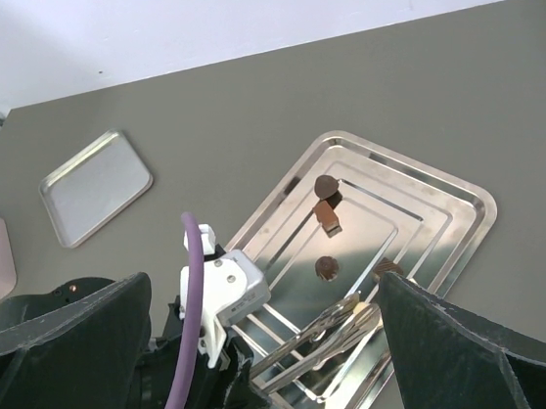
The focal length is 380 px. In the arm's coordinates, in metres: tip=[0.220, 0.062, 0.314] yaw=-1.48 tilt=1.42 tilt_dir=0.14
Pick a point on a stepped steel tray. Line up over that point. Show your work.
Stepped steel tray: pixel (469, 209)
Where the gripper would land: (354, 389)
Error right in the image ≈ 0.155 m
Error up in the image ≈ 0.190 m
Image right, in the arm's axes = (cos(yaw), sin(yaw)) = (cos(-1.48), sin(-1.48)) = (0.091, -0.996)
Image up, in the arm's axes = (-sin(yaw), cos(yaw)) = (0.996, 0.091)
Move = error right * image right + error up * image up = 0.155 * (0.091, -0.996) + 0.190 * (0.996, 0.091) = (0.203, -0.137) m
Goal = tip + move = (0.220, 0.062) + (0.203, -0.137) = (0.423, -0.075) m
Length of the move = sqrt(0.203^2 + (-0.137)^2) = 0.245 m
Already lined up (within 0.02 m)? 0.245 >= 0.02, so no
